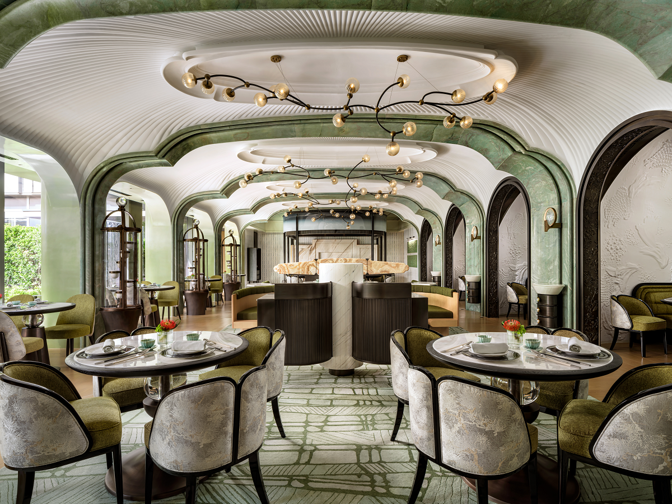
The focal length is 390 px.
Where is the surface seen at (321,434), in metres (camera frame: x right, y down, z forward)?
(-0.12, 1.50, 3.22)

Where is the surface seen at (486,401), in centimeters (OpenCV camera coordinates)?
(70, 70, 183)

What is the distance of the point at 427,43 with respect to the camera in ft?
12.3

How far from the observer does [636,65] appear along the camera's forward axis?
3.92m

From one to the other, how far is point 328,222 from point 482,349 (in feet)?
47.6

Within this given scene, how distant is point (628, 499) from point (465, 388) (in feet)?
4.73

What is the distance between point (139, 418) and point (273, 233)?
1802 centimetres

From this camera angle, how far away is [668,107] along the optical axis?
4.22 metres

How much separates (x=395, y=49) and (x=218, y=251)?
12.1 metres

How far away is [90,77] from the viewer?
4.31 metres

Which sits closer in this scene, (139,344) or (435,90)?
(139,344)

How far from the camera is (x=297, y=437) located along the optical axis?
317cm

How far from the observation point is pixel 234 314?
7.05 metres

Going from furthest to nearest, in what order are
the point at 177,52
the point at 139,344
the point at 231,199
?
the point at 231,199
the point at 177,52
the point at 139,344

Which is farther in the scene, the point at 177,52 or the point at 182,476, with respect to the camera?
the point at 177,52

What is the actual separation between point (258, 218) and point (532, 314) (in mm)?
13619

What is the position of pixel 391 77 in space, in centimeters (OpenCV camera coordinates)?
(64, -203, 457)

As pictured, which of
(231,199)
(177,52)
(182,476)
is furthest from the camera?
(231,199)

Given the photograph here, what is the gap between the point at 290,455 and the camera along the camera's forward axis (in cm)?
289

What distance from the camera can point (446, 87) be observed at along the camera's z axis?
187 inches

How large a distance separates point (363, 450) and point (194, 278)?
990cm

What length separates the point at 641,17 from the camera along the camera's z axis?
293 cm

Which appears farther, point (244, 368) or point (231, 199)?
point (231, 199)
